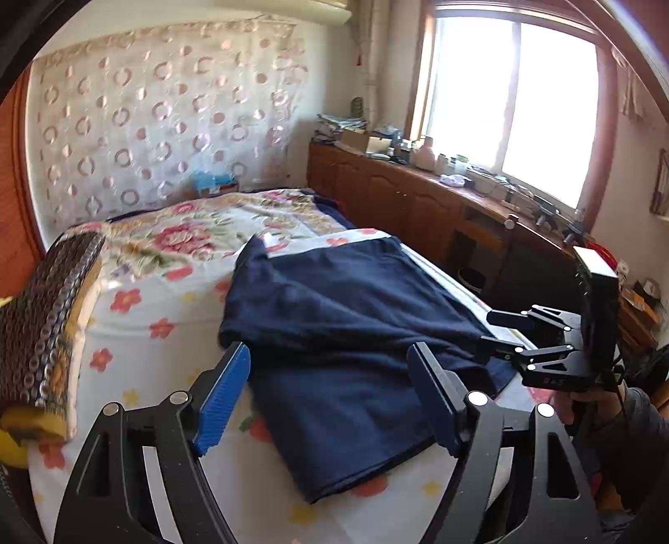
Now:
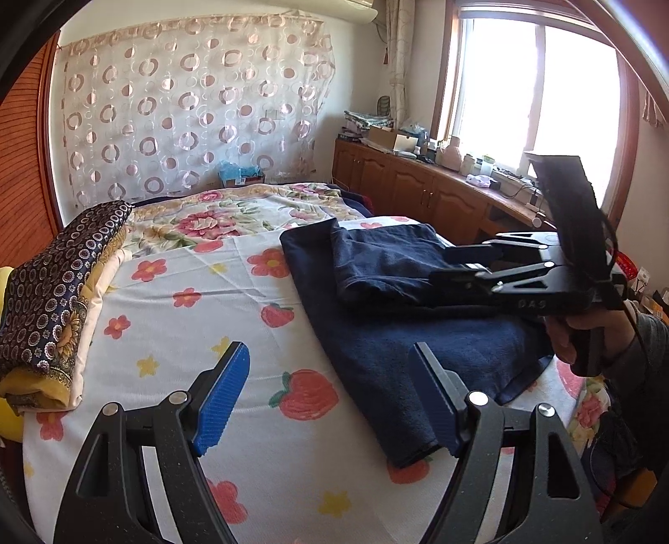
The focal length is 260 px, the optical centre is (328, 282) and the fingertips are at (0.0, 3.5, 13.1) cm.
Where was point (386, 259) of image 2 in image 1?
[351, 277]
